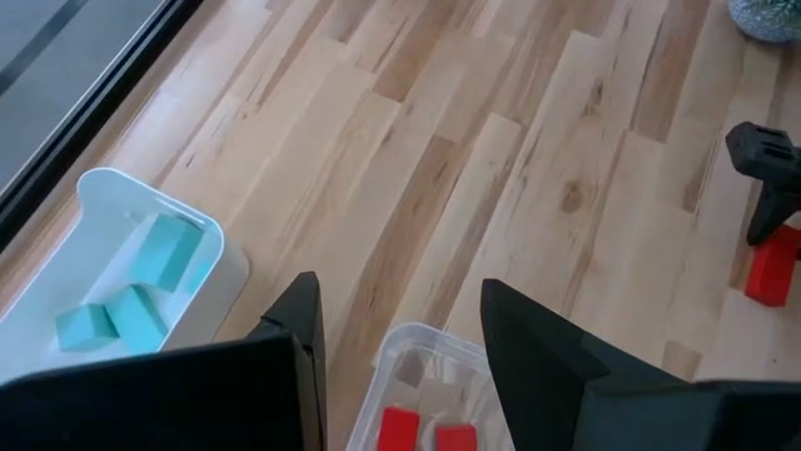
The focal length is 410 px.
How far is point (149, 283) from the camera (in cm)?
34.2
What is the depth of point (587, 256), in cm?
37.4
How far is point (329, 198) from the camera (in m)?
0.391
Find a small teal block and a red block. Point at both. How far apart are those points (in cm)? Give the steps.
Small teal block: at (84, 327), depth ~ 32.3 cm
Red block: at (398, 420), depth ~ 32.3 cm
Gap across the image ~ 26.4 cm
Depth gap = 32.3 - 32.3 = 0.0 cm
Distance = sqrt(gap across the image**2 + depth gap**2) = sqrt(26.4**2 + 0.0**2) = 26.4 cm
